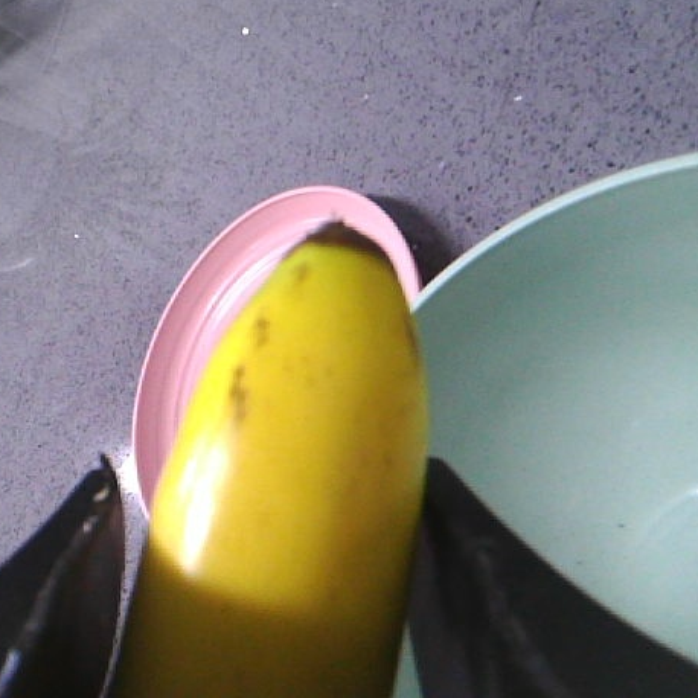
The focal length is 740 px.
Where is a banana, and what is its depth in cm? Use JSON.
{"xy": [270, 590], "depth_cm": 8.1}
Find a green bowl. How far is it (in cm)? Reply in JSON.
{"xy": [578, 332], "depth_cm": 21.5}
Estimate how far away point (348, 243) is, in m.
0.102
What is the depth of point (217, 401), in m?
0.092
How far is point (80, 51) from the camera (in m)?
0.846
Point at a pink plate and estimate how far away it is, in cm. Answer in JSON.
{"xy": [236, 262], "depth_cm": 42.7}
